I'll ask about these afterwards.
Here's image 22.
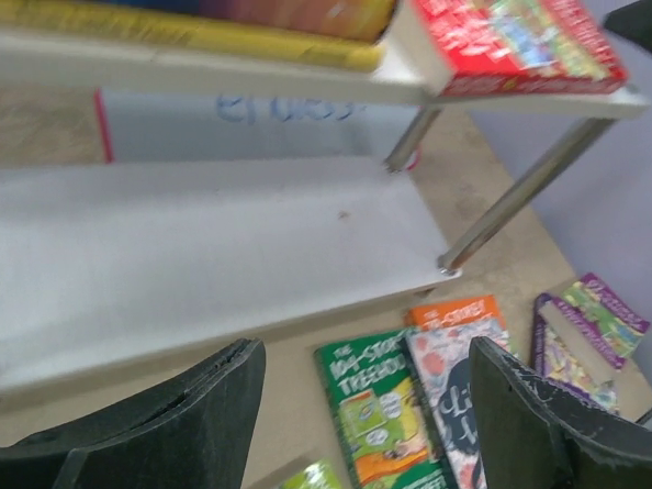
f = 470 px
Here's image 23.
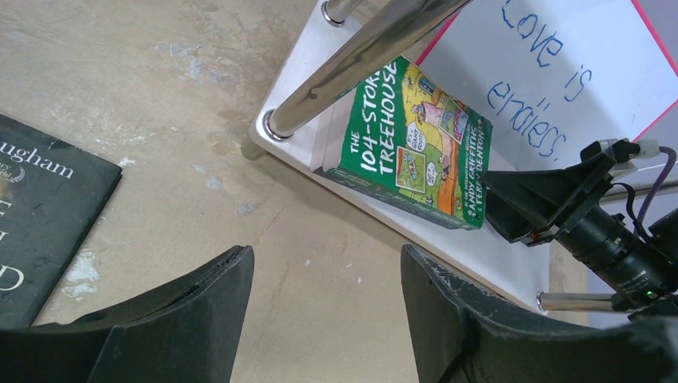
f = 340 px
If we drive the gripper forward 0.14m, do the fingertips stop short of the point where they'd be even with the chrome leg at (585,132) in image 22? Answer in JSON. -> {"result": true}
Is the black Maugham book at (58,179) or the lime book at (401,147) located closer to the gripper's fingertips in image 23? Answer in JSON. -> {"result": "lime book"}
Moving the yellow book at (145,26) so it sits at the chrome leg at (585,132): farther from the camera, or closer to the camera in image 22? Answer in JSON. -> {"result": "farther"}
